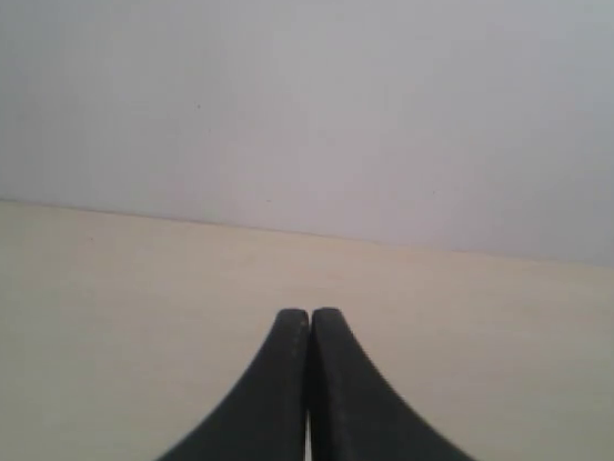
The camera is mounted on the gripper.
Measure how far the point at x=1, y=354 and the point at x=132, y=12 are from each other. I need it in m. Tell me briefly.
0.372 meters or so.
depth of the point at x=1, y=354
I need it in m. Tell me briefly.
Estimated at 0.482 meters.
What distance is the point at x=265, y=26 from the camera at in m? Tell me briefly.
It's roughly 0.589 meters from the lens.
Tell me if the point at x=182, y=143 is nearer to the camera than 2 meters. True or false?
true
